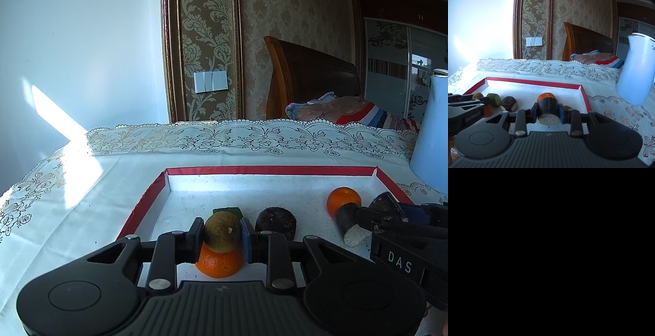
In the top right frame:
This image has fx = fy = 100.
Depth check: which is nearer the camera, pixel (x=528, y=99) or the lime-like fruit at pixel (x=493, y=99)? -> the lime-like fruit at pixel (x=493, y=99)
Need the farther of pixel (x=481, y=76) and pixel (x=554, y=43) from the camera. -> pixel (x=554, y=43)
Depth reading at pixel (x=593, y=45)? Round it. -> about 145 centimeters
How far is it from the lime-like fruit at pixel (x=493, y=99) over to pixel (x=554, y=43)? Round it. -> about 106 centimeters
